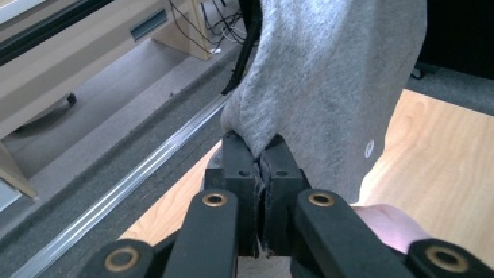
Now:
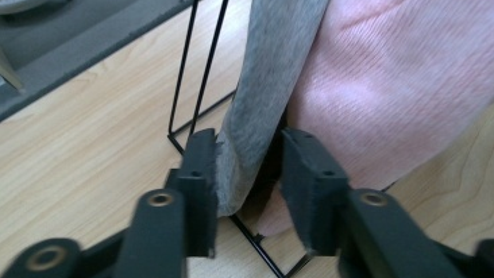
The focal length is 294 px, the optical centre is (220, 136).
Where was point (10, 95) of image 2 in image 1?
[26, 205]
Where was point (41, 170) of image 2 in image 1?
out of view
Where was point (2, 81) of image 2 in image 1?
[18, 194]
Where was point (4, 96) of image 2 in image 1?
[21, 207]
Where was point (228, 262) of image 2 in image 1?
out of view
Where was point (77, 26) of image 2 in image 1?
[81, 129]
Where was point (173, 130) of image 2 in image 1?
out of view
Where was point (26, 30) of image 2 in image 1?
[34, 138]
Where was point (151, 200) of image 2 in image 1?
on the gripper
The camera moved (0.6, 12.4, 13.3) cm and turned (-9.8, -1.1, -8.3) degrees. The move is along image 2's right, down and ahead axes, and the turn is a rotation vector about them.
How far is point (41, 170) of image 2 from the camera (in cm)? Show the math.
Same point in image 1: out of view, so can't triangulate
Depth ≈ 27.9 cm
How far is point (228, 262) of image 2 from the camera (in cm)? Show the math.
Same point in image 1: out of view, so can't triangulate
Depth ≈ 21.4 cm
